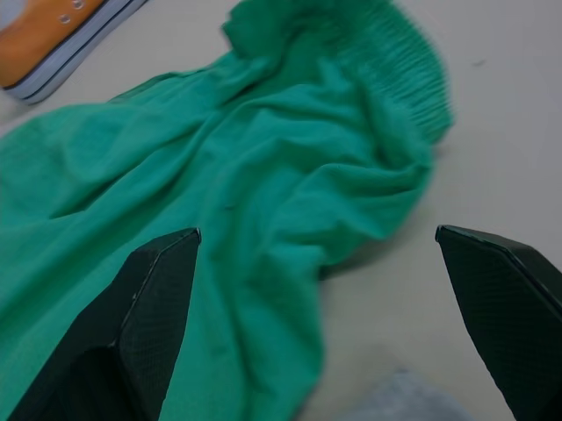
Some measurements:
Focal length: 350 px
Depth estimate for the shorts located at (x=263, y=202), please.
15.7 cm
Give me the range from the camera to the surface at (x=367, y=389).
12.2 cm
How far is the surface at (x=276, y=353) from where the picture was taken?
14.1 cm
